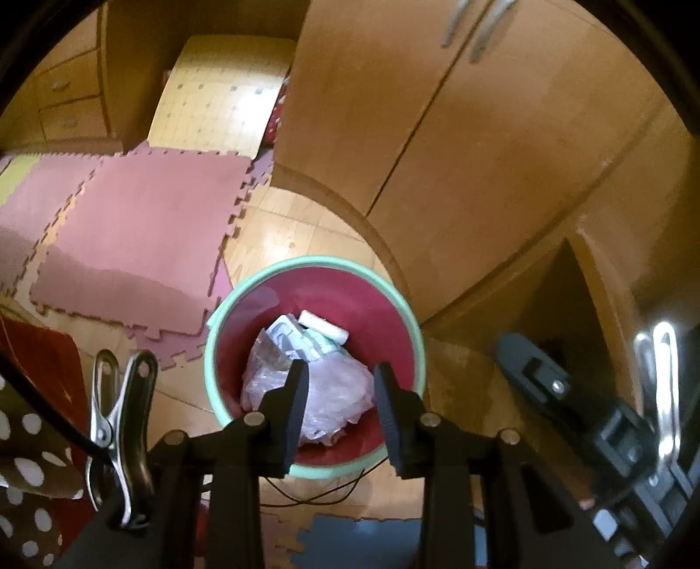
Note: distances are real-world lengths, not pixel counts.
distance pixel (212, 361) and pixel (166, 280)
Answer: 36.0cm
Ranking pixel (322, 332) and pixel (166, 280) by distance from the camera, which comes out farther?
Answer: pixel (166, 280)
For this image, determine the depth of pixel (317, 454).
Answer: 27.6cm
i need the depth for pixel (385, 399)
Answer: 9.7cm
